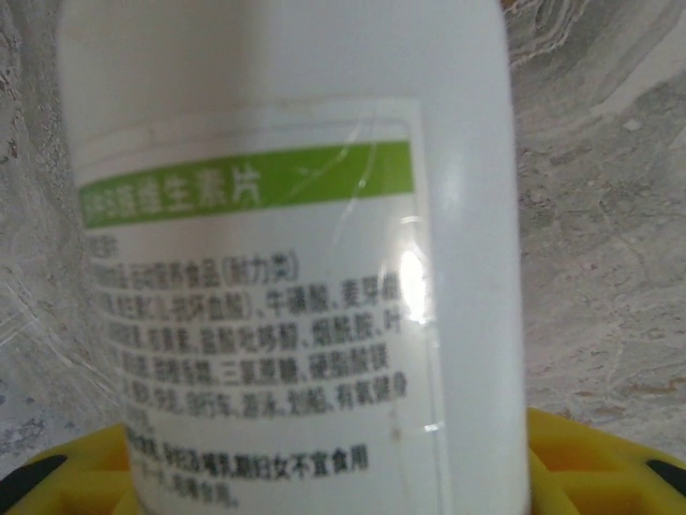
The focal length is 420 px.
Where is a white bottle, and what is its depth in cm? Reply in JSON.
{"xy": [274, 152], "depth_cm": 4.4}
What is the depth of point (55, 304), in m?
0.276
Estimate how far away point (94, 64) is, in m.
0.046
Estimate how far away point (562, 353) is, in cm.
13.0
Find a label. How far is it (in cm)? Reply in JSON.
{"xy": [258, 236], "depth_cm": 4.4}
